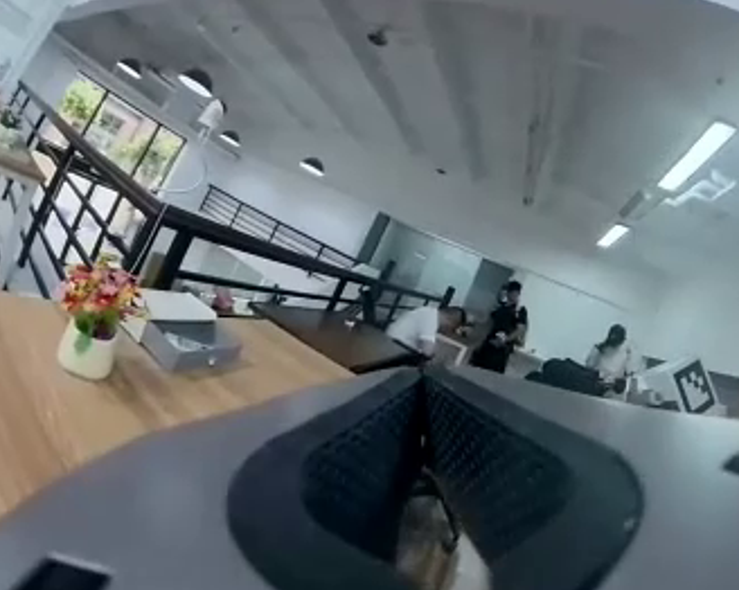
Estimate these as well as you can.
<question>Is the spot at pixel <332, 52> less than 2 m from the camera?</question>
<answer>No.</answer>
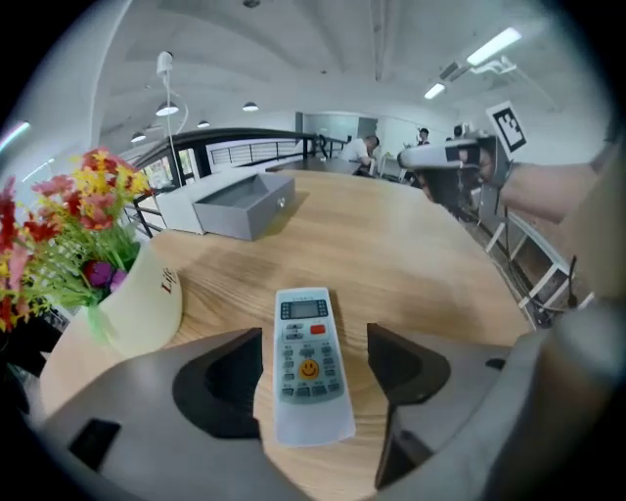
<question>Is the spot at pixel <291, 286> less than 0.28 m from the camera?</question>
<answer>Yes.</answer>
